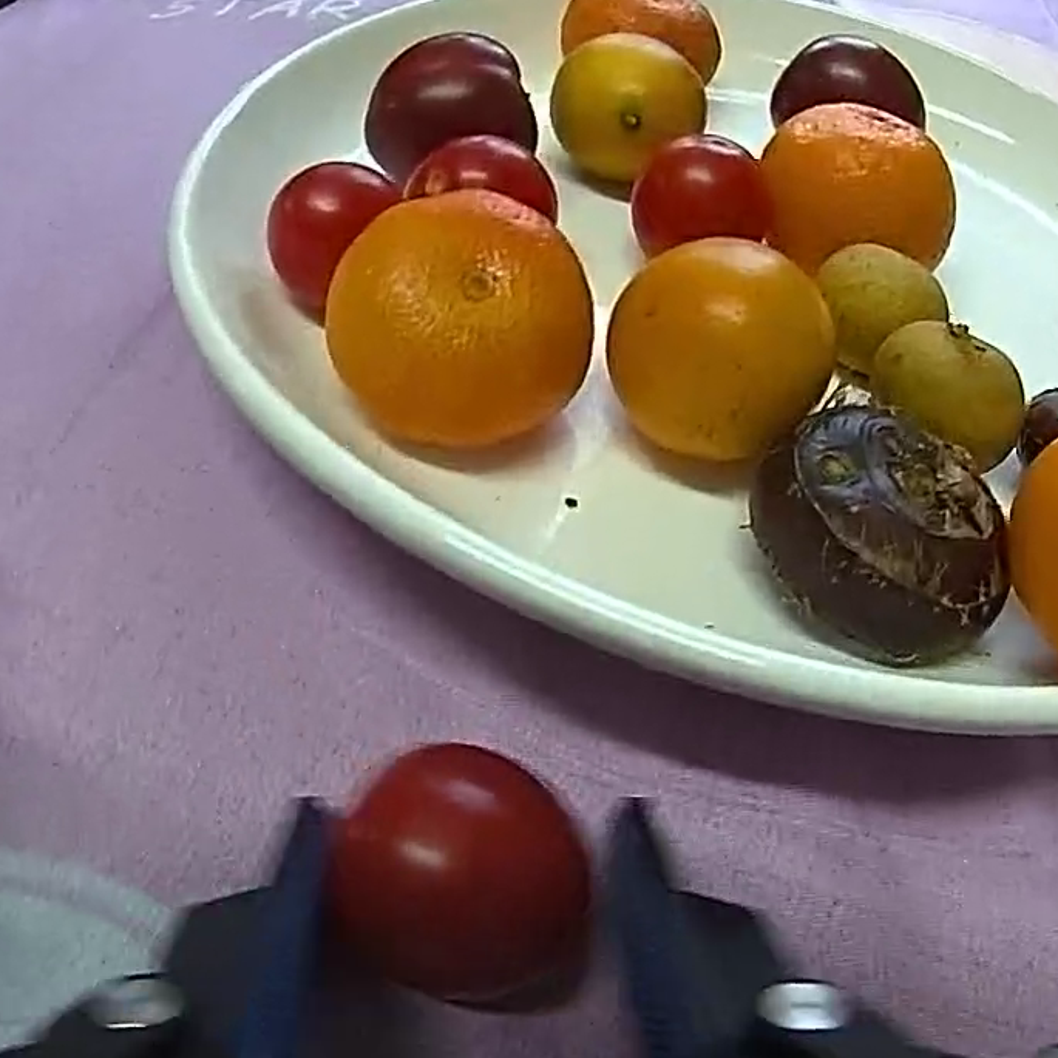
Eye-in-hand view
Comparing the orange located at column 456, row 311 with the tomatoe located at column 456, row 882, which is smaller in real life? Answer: the tomatoe
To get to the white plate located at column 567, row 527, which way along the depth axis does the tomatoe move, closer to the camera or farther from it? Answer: farther
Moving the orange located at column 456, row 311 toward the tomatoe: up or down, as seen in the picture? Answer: down
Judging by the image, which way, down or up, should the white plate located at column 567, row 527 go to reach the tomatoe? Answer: down
